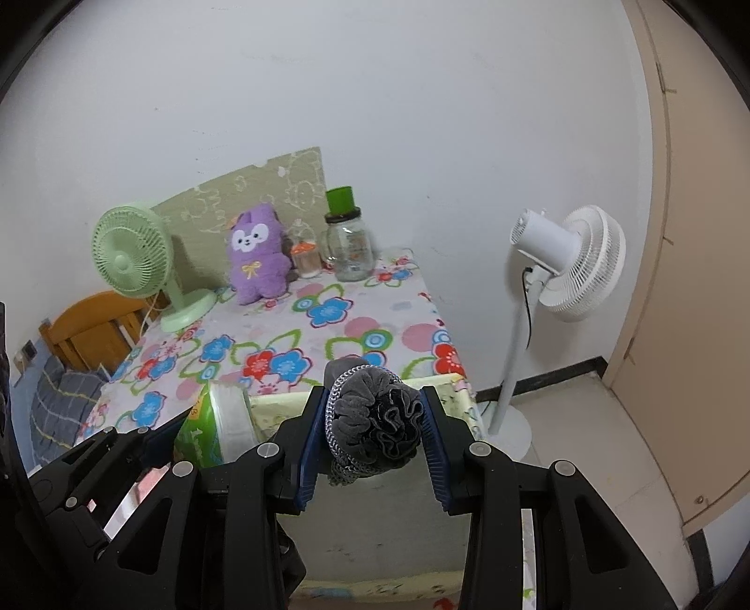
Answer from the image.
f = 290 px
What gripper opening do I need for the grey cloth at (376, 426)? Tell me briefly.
Best guess: 3.3 cm.
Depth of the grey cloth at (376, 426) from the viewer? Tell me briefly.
Roughly 9.5 cm from the viewpoint.
